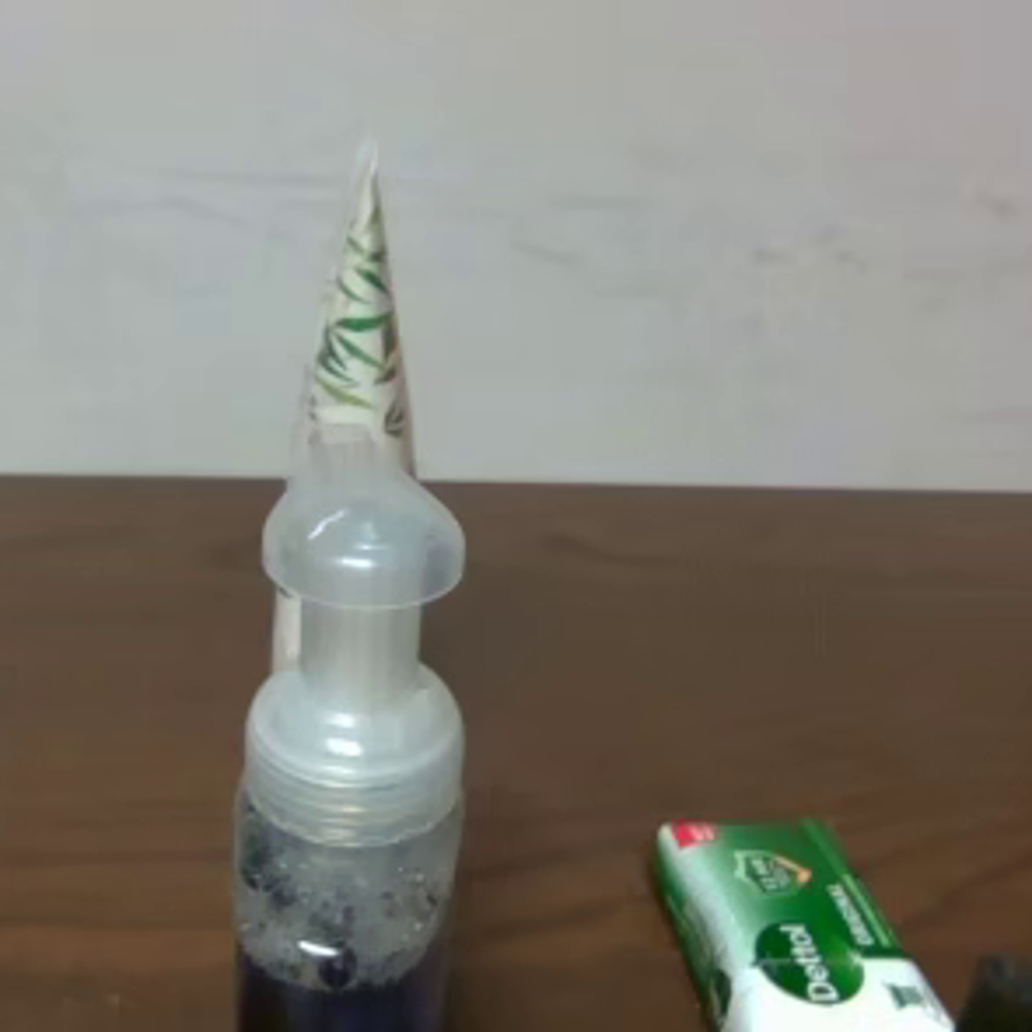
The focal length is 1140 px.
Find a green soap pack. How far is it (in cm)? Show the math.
Pixel: (830, 1019)
Edges: (700, 999), (890, 927)
Size in pixels = sqrt((890 - 700)**2 + (999 - 927)**2) = 203 px
Physical size ~ 5.5 cm
Depth = focal length * physical size / size in pixels = 1140 * 5.5 / 203 = 30.9 cm
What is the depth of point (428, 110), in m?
0.525
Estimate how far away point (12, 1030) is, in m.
0.296
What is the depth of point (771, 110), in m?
0.542
